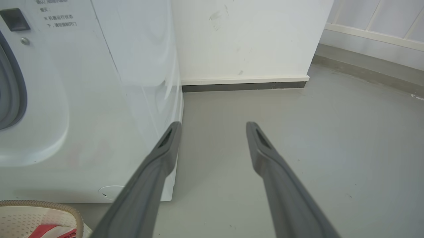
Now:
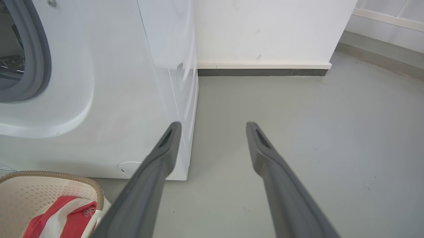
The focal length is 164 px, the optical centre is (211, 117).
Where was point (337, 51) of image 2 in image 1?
[314, 63]
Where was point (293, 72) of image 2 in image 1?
[274, 85]
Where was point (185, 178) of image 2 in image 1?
[169, 199]
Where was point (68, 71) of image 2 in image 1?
[44, 102]
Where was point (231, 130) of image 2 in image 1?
[216, 145]
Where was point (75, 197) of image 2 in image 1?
[55, 225]
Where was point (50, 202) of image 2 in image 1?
[28, 232]
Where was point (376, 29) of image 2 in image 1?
[348, 42]
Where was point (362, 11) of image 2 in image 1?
[335, 26]
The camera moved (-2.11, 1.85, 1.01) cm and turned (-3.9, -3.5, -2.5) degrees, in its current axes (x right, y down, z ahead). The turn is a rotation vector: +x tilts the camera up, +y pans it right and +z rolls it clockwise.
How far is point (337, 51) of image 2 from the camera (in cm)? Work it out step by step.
Same point in image 1: (314, 63)
Lens distortion: small
With the camera's turn undone = (314, 63) rotated by (3.9, 3.5, 2.5) degrees = (334, 53)
Parallax in x = 334 − 337 = -3 px, too small to triangulate
Depth by eye ≈ 107.6 cm
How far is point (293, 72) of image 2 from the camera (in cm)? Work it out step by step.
Same point in image 1: (274, 85)
Lens distortion: small
With the camera's turn undone = (274, 85) rotated by (3.9, 3.5, 2.5) degrees = (289, 75)
Parallax in x = 289 − 293 = -4 px, too small to triangulate
Depth by eye ≈ 86.4 cm
